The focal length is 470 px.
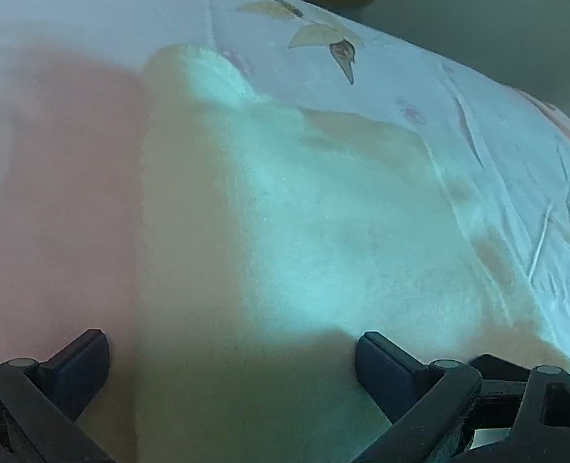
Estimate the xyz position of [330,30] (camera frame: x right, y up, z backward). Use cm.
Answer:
(4.3, 17.5, -38.4)

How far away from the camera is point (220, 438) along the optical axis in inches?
4.62

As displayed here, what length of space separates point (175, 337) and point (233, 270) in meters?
0.026

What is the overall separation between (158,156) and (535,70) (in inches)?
63.37

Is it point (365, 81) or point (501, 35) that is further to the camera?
point (501, 35)

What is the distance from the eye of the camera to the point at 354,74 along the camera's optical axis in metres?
0.356

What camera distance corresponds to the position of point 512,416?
0.088 metres

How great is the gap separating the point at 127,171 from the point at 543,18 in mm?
1516

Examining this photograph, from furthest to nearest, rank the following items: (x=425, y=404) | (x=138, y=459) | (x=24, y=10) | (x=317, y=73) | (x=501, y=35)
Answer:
(x=501, y=35) > (x=317, y=73) > (x=24, y=10) > (x=138, y=459) > (x=425, y=404)

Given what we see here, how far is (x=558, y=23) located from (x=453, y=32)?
41.8 centimetres

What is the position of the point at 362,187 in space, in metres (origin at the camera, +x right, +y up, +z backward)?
(0.033, 0.018, -0.194)

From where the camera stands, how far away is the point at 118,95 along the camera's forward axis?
220mm

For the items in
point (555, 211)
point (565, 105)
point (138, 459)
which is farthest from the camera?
point (565, 105)

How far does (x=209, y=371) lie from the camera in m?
0.124

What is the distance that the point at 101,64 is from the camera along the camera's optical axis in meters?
0.228

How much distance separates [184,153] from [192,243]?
3.8cm

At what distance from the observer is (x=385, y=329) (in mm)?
153

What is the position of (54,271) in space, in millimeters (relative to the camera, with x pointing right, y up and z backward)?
(-81, -14, -151)

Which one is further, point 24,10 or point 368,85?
point 368,85

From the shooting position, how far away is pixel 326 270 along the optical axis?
15.4 centimetres

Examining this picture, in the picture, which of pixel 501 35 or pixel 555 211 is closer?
pixel 555 211

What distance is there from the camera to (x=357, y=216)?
17.9 cm

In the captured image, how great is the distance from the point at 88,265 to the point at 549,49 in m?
1.636
